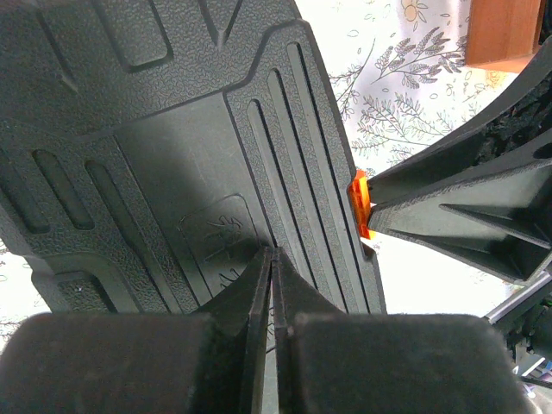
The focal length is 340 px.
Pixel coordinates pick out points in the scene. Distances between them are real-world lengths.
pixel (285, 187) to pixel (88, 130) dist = 7.6 centimeters.
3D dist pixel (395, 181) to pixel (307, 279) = 7.4 centimeters.
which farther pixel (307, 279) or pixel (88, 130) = Pixel (307, 279).
